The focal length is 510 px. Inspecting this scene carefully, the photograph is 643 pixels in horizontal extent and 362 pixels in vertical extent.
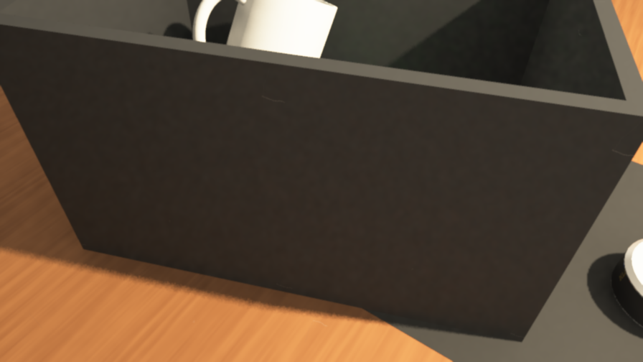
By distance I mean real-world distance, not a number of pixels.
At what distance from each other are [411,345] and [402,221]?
0.391 ft

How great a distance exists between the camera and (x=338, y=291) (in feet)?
1.342

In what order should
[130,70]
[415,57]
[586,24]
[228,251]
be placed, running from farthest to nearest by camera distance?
[415,57], [228,251], [586,24], [130,70]

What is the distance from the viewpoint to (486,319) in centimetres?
38.9

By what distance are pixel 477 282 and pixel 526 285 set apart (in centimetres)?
3.2

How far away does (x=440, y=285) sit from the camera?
1.223 ft

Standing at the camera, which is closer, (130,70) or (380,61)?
(130,70)

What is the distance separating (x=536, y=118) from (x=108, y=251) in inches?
14.33

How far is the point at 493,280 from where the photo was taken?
35.5cm

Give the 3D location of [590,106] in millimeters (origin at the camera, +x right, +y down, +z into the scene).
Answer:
(132, -36, 250)

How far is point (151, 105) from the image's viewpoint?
1.031 ft

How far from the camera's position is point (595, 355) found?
392 millimetres

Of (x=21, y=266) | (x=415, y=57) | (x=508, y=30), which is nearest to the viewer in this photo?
(x=21, y=266)

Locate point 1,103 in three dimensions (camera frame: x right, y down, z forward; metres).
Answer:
(-0.380, -0.092, 0.606)

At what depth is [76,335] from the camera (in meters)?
0.397

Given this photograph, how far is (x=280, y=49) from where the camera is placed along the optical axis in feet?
1.404

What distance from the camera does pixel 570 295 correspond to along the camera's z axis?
430 millimetres

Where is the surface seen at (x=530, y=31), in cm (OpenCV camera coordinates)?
(19.8, -14.1, 48.1)

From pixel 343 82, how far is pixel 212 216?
0.162 m

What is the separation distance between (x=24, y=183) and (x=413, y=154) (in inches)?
16.34

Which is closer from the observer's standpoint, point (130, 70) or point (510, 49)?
point (130, 70)

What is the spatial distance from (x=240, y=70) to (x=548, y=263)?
229mm
